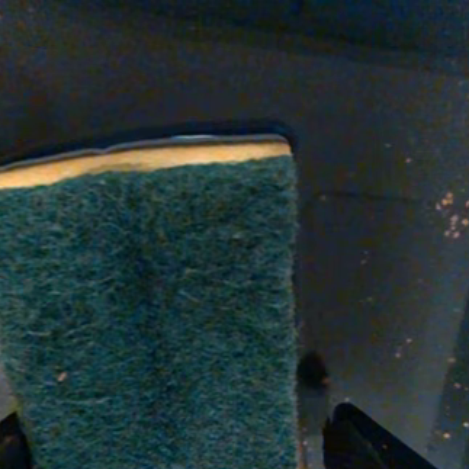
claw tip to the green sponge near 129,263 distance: 1.6 in
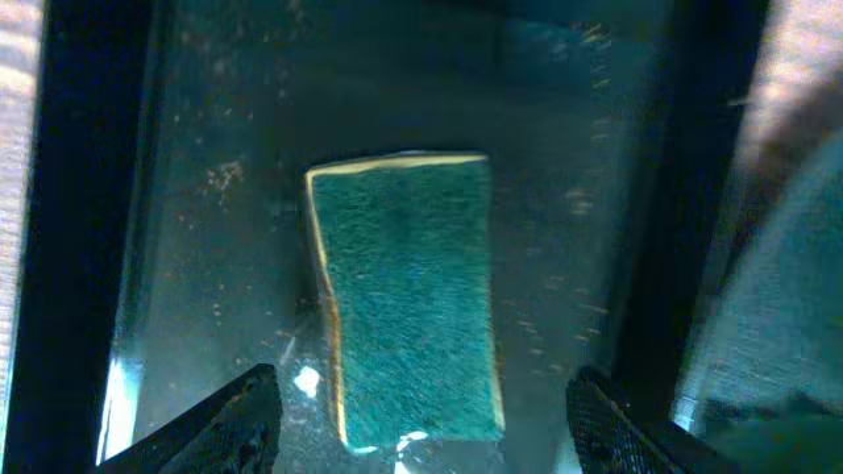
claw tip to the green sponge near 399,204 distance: 2.1 in
